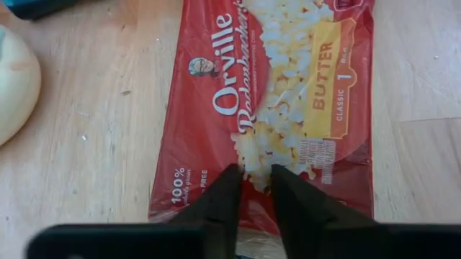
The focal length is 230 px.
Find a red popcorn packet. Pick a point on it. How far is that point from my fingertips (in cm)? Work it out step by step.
Where the fingertips would meet: at (254, 172), depth ≈ 11.0 cm
Red popcorn packet: at (269, 105), depth ≈ 9.9 cm
Ahead = object depth - fingertip depth = 9.9 - 11.0 = -1.1 cm
Right of the fingertips ≈ 0.6 cm
Down from the fingertips ≈ -3.0 cm
Distance = sqrt(ahead^2 + right^2 + down^2) = sqrt((-1.1)^2 + 0.6^2 + (-3.0)^2) = 3.3 cm
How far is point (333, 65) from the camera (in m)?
0.100
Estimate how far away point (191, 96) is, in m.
0.101
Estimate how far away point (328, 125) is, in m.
0.096
